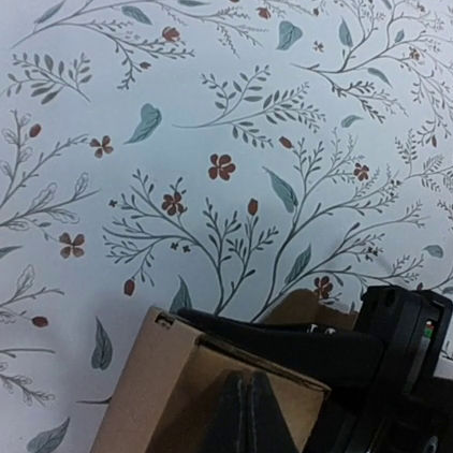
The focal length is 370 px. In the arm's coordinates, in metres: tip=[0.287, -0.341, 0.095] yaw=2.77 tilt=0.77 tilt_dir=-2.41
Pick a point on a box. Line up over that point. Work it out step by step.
Box: at (161, 407)
Spot straight below the gripper: (172, 339)
Gap right in the picture ≈ -0.021 m
Gap up in the picture ≈ -0.009 m
Picture right, in the arm's axes = (cos(yaw), sin(yaw)) = (cos(2.77), sin(2.77)) = (-0.932, 0.363)
Picture up, in the arm's axes = (-sin(yaw), cos(yaw)) = (-0.363, -0.932)
Move = gap right × picture right + gap up × picture up = -0.021 × (-0.932, 0.363) + (-0.009) × (-0.363, -0.932) = (0.023, 0.001) m
Target = tip + move = (0.287, -0.341) + (0.023, 0.001) = (0.310, -0.340) m
Distance to move = √(0.023² + 0.001²) = 0.023 m
Lined up before the move (within 0.02 m)? 0.023 ≥ 0.02, so no
